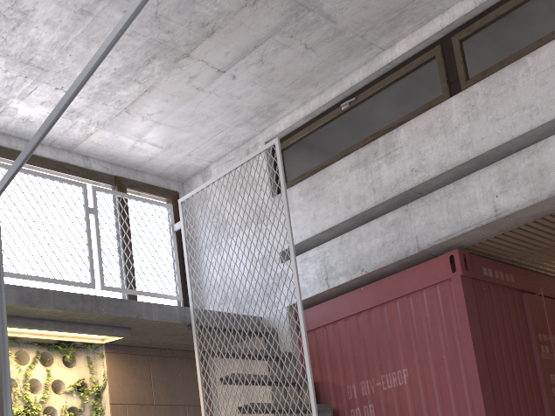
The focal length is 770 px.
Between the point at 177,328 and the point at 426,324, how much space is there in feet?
7.47

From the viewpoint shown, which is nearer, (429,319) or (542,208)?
(542,208)

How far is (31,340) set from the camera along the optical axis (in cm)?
681

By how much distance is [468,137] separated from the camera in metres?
6.29

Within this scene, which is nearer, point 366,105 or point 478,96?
point 478,96

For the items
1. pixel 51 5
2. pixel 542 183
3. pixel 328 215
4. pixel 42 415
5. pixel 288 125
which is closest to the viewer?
pixel 542 183

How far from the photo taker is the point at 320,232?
7.29m

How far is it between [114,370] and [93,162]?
224 cm

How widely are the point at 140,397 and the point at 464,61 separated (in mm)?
4179

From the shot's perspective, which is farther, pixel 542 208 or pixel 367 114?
pixel 367 114

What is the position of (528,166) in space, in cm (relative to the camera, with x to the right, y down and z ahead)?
(188, -31, 584)

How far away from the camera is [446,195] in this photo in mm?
6330

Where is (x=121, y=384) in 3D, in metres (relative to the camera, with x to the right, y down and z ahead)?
(-1.48, 1.66, 7.17)

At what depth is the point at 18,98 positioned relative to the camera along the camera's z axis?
7.15 metres

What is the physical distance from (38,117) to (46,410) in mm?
2677

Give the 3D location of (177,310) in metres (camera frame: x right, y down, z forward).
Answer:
(-0.90, 0.92, 6.94)

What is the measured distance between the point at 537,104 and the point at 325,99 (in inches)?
88.6

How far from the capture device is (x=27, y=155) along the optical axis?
10.9 feet

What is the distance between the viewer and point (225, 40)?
6.75 meters

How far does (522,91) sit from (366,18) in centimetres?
146

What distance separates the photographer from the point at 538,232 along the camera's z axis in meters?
6.32

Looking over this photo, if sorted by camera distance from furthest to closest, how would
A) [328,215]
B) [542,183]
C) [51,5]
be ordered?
[328,215], [51,5], [542,183]

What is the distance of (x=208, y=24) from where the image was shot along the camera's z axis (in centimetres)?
655
